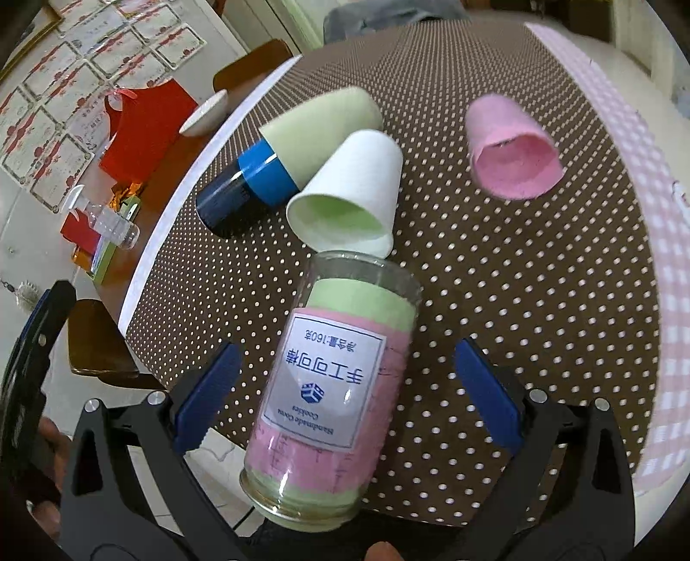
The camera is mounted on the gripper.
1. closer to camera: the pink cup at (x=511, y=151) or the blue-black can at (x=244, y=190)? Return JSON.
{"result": "pink cup"}
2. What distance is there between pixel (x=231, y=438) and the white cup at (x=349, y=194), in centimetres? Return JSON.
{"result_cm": 20.5}
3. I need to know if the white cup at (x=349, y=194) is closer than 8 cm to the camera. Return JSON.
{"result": false}
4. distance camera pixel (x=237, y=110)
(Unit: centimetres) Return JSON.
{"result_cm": 52.1}
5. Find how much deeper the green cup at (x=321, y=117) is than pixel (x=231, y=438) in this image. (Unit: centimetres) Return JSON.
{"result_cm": 3.5}
